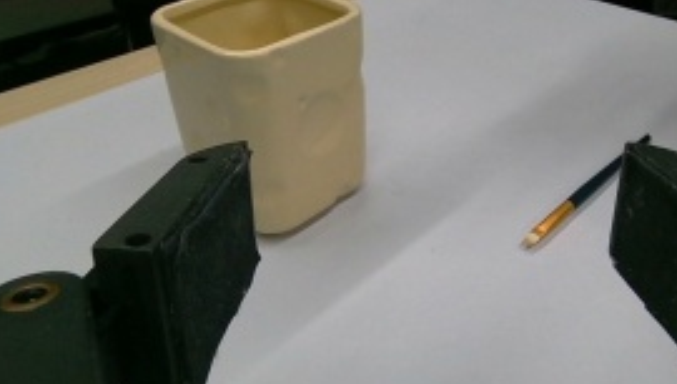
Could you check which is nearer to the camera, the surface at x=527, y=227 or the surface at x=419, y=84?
The surface at x=527, y=227
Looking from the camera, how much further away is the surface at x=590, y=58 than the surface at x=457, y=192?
Roughly 13.1 cm
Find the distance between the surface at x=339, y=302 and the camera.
Roughly 26.6 cm
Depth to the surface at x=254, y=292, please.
Roughly 27.5 cm
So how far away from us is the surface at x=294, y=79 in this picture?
Roughly 24.9 cm
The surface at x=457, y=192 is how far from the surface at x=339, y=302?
Roughly 10.7 cm
